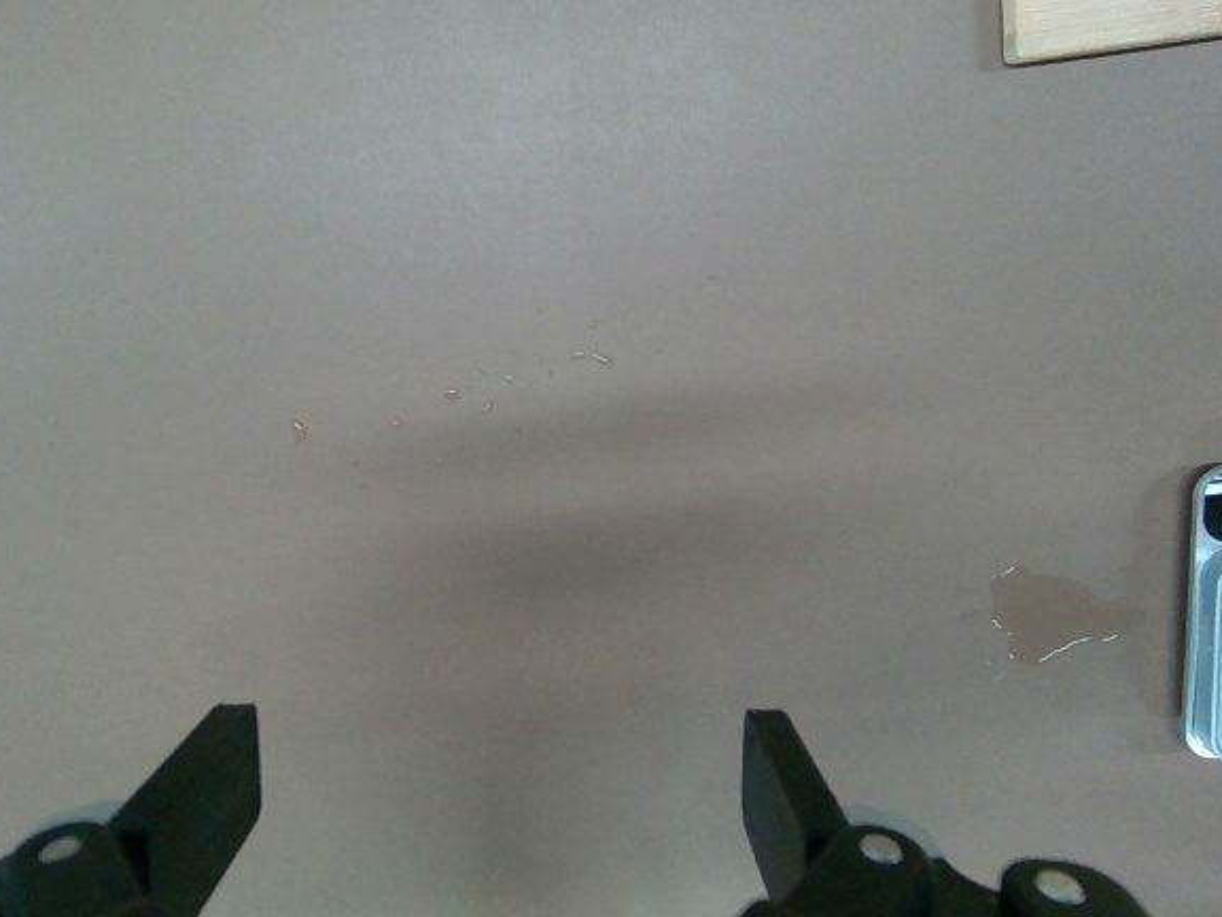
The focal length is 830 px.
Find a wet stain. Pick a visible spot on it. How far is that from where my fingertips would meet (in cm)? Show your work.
Where the fingertips would meet: pixel (504, 727), depth ≈ 16.4 cm
Wet stain: pixel (1046, 614), depth ≈ 55.2 cm
Forward = object depth − fingertip depth = 55.2 − 16.4 = 38.8 cm
Right of the fingertips ≈ 34.3 cm
Down from the fingertips ≈ 7.2 cm
Straight-line distance = √(forward² + right² + down²) = √(38.8² + 34.3² + 7.2²) = 52.3 cm
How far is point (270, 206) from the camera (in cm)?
50.8
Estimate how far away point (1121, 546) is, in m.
0.541
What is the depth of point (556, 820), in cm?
59.8
